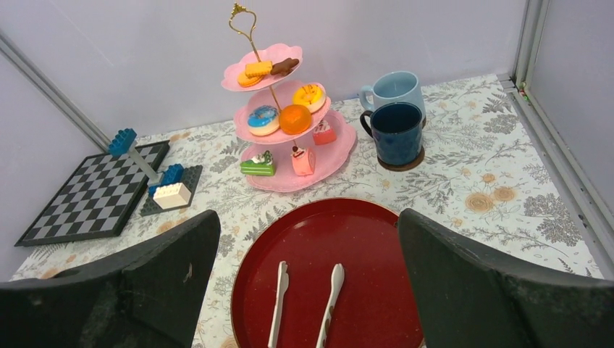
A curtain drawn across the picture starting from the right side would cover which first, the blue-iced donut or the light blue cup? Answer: the light blue cup
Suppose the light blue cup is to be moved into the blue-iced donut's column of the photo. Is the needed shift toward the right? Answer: no
